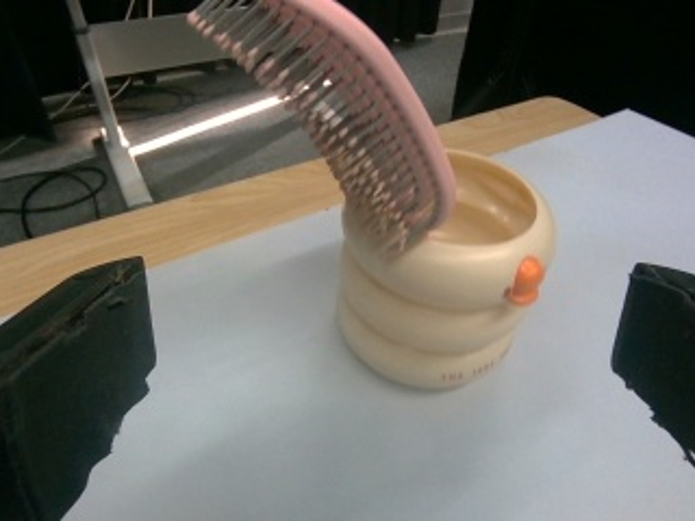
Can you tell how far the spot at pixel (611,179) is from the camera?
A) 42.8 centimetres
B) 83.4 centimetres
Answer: A
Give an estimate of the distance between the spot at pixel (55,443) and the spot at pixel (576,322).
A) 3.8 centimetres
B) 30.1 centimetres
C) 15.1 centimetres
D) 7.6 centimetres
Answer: B
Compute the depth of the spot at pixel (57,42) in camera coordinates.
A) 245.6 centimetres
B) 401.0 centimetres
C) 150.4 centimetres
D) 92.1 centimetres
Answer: C
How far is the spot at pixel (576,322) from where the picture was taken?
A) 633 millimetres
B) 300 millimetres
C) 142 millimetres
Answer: B
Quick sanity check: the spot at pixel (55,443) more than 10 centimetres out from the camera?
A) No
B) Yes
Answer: A
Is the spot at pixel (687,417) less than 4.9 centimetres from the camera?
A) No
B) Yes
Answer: A
